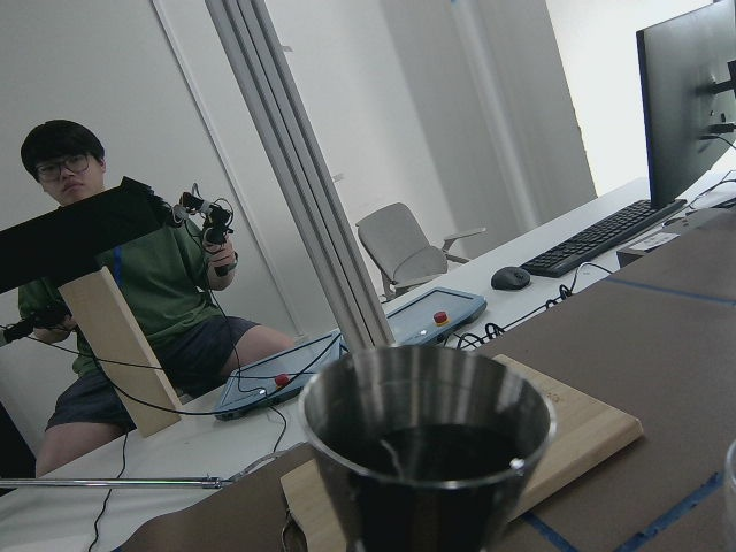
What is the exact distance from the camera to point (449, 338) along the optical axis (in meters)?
1.104

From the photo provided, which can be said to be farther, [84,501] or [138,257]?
[138,257]

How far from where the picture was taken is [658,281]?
2.594 ft

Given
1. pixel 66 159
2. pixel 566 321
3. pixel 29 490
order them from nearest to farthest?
pixel 566 321 → pixel 29 490 → pixel 66 159

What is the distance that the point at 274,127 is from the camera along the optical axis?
64.5 cm

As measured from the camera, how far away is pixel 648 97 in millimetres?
902

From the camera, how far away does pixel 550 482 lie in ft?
1.573

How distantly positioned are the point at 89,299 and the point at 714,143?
138.0 centimetres

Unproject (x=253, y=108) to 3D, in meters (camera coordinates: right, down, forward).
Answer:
(-0.138, -0.204, 0.641)

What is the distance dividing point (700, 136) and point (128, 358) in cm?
130.1

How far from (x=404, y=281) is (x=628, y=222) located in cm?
101.9

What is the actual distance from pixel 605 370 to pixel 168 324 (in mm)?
1306

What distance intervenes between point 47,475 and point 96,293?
465mm

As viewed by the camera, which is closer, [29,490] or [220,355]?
[29,490]

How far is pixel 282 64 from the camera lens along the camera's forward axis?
637mm

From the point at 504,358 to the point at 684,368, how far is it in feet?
0.692

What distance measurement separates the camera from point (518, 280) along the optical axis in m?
1.251

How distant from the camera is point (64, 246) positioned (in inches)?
44.72

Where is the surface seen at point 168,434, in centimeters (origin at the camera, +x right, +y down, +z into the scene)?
(-45.2, 35.1, 120.9)

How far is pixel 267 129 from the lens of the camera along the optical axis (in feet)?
2.114

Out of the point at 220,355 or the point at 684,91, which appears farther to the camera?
the point at 220,355

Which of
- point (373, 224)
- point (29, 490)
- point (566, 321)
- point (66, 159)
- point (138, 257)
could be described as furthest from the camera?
point (373, 224)

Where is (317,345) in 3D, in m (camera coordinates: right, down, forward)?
(-0.122, 0.161, 1.293)
